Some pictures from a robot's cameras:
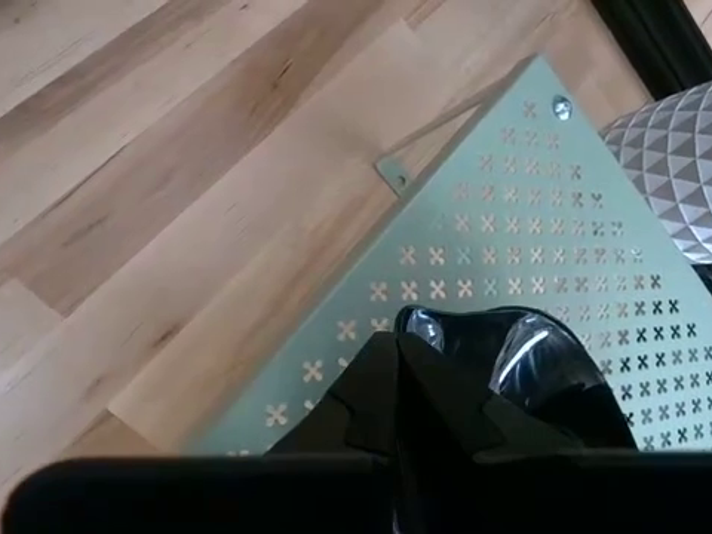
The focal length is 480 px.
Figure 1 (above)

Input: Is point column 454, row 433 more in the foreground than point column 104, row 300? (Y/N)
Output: Y
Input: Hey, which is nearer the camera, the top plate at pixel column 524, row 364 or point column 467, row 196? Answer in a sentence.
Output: Comparing how far the top plate at pixel column 524, row 364 and point column 467, row 196 are from the camera, the nearer is the top plate at pixel column 524, row 364.
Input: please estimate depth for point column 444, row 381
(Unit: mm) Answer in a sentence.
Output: The range from the camera to point column 444, row 381 is 78 millimeters.
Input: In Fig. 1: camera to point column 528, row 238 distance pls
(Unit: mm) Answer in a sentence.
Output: Point column 528, row 238 lies at roughly 179 millimeters from the camera.
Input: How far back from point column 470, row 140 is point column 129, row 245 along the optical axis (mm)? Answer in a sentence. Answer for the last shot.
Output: Compared with point column 470, row 140, point column 129, row 245 is farther from the lens by 74 millimeters.
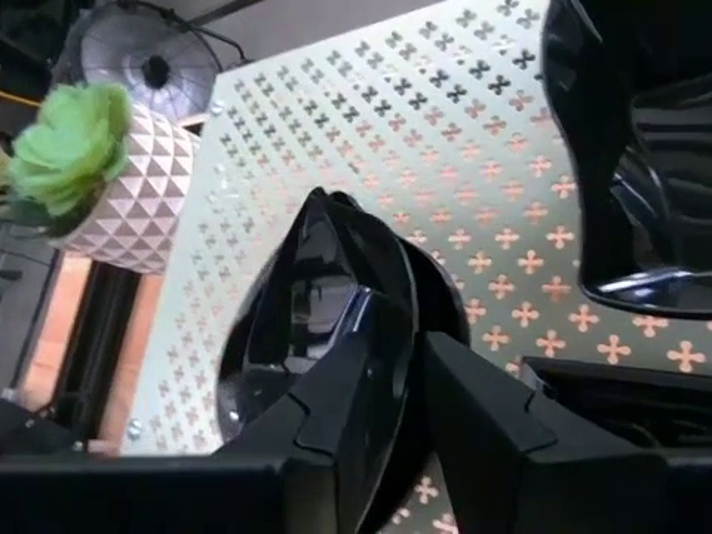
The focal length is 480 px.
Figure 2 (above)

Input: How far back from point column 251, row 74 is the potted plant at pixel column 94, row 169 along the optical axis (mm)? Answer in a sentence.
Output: Compared with point column 251, row 74, the potted plant at pixel column 94, row 169 is farther from the lens by 66 millimeters.
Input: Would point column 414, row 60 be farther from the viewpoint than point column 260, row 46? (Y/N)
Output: N
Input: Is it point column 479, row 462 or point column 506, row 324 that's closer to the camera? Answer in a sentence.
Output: Between point column 479, row 462 and point column 506, row 324, the one closer to the camera is point column 479, row 462.
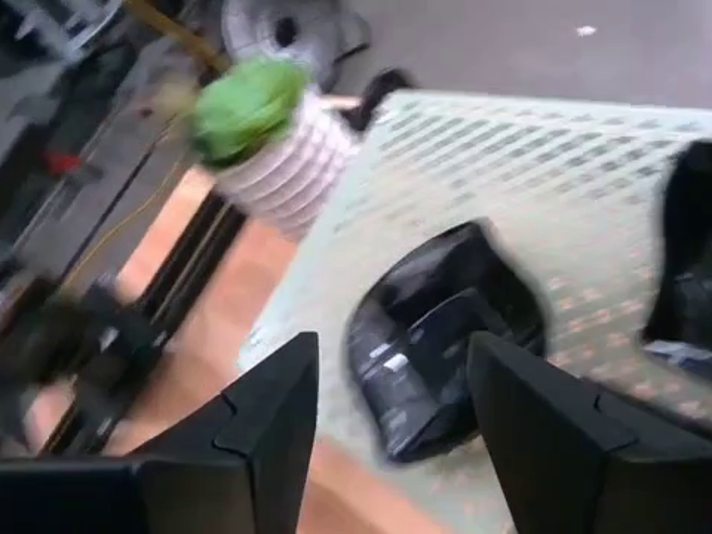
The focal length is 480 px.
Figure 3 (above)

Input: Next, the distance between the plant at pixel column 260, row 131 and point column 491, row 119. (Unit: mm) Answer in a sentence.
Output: The direct distance between the plant at pixel column 260, row 131 and point column 491, row 119 works out to 196 millimeters.
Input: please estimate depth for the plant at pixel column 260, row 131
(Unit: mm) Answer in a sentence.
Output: The camera's distance to the plant at pixel column 260, row 131 comes out to 392 millimeters.
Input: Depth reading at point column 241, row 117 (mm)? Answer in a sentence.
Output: The camera sees point column 241, row 117 at a depth of 389 millimeters.
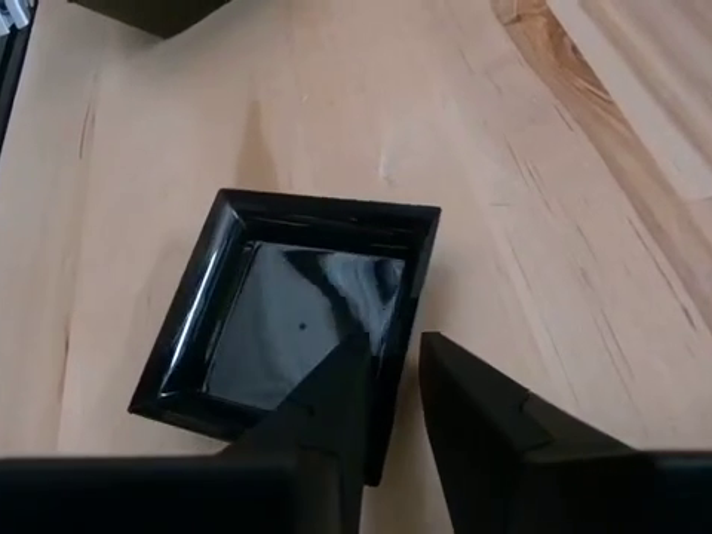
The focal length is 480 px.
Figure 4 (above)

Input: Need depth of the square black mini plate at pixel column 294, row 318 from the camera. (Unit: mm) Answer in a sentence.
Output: The z-distance from the camera to the square black mini plate at pixel column 294, row 318 is 121 millimeters.
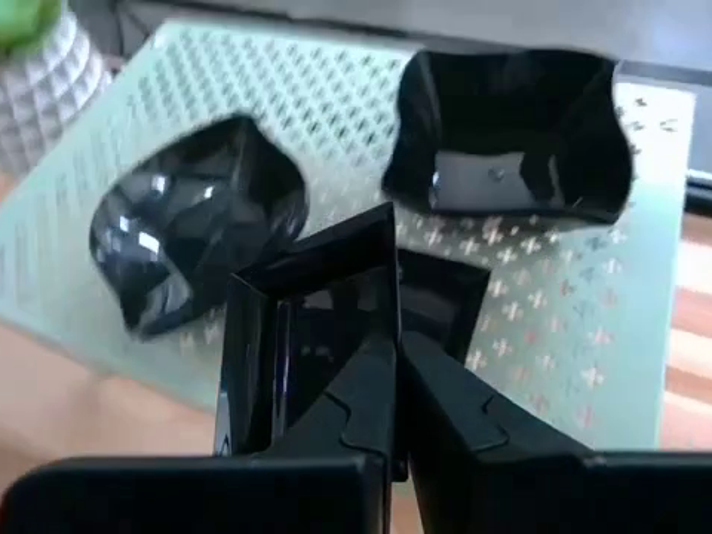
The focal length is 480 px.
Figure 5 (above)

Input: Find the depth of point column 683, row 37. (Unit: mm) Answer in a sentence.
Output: Along the camera's viewing axis, point column 683, row 37 is 1581 millimeters out.
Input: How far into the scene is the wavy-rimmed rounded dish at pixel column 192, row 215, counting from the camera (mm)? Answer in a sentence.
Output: The wavy-rimmed rounded dish at pixel column 192, row 215 appears at a camera distance of 203 millimeters.
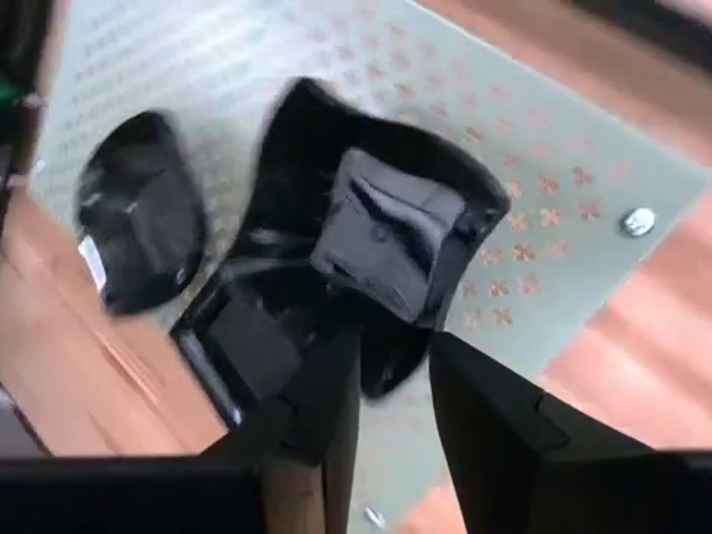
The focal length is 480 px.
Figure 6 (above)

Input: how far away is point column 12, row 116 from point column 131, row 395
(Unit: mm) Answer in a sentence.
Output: distance from point column 131, row 395 to point column 12, row 116 is roughly 346 millimeters
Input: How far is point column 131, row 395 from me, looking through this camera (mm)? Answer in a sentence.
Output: Point column 131, row 395 lies at roughly 535 millimeters from the camera.
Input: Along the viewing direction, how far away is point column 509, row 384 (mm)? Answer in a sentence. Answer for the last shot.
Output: Point column 509, row 384 lies at roughly 77 millimeters from the camera.
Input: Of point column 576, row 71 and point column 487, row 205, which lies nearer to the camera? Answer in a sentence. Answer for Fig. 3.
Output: Comparing how far point column 576, row 71 and point column 487, row 205 are from the camera, the nearer is point column 487, row 205.
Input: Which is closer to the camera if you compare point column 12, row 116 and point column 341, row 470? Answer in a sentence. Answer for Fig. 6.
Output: Between point column 12, row 116 and point column 341, row 470, the one that comes first in depth is point column 341, row 470.
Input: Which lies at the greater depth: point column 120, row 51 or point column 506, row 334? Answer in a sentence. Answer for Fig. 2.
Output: Between point column 120, row 51 and point column 506, row 334, the more distant from the lens is point column 120, row 51.
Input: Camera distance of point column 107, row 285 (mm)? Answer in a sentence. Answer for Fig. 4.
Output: Relative to the camera, point column 107, row 285 sits at a depth of 157 millimeters.
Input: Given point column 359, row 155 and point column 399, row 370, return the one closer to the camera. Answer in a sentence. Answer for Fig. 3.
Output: Of point column 359, row 155 and point column 399, row 370, the shallower in depth is point column 399, row 370.
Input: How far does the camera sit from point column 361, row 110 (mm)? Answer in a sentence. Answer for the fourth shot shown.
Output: Relative to the camera, point column 361, row 110 sits at a depth of 159 millimeters.
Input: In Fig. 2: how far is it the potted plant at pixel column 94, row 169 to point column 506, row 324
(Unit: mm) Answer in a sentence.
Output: The potted plant at pixel column 94, row 169 and point column 506, row 324 sit about 291 millimeters from each other.
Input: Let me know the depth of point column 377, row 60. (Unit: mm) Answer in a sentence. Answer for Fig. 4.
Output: Looking through the camera, point column 377, row 60 is about 168 millimeters away.
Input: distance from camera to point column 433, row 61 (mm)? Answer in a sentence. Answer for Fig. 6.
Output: The z-distance from the camera to point column 433, row 61 is 177 millimeters.
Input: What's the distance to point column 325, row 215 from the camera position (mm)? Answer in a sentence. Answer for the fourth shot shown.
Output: Point column 325, row 215 has a depth from the camera of 121 millimeters.
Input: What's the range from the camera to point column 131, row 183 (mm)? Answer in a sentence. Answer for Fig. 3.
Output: The camera sees point column 131, row 183 at a depth of 2780 millimeters.
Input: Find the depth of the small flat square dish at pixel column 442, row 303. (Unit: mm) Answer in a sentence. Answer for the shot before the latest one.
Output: The small flat square dish at pixel column 442, row 303 appears at a camera distance of 180 millimeters.
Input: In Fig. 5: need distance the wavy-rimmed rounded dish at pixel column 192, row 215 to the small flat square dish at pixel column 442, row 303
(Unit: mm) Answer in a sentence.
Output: distance from the wavy-rimmed rounded dish at pixel column 192, row 215 to the small flat square dish at pixel column 442, row 303 is roughly 110 millimeters
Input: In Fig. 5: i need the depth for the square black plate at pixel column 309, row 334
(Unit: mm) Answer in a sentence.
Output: The camera is separated from the square black plate at pixel column 309, row 334 by 134 millimeters.
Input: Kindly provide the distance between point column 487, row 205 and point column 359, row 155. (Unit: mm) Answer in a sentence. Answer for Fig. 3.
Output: A string stretched from point column 487, row 205 to point column 359, row 155 would measure 105 millimeters.
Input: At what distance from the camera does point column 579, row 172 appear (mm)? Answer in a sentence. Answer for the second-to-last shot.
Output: Along the camera's viewing axis, point column 579, row 172 is 199 millimeters out.
